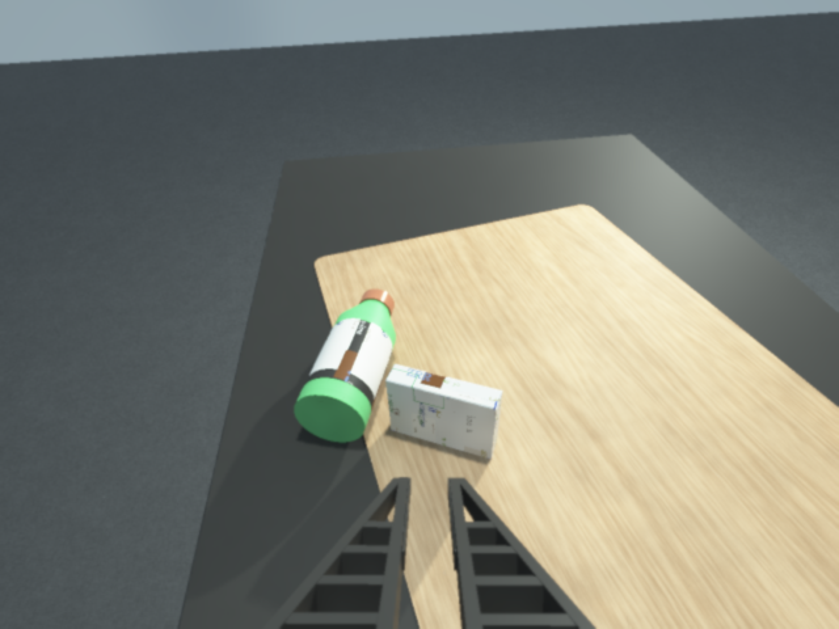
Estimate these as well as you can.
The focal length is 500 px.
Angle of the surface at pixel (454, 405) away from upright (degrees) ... 1 deg
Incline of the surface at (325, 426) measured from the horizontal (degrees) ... 90 deg
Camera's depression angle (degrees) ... 41 deg
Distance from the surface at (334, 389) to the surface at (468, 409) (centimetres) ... 9 centimetres
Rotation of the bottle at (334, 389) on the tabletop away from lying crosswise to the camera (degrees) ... 78 deg
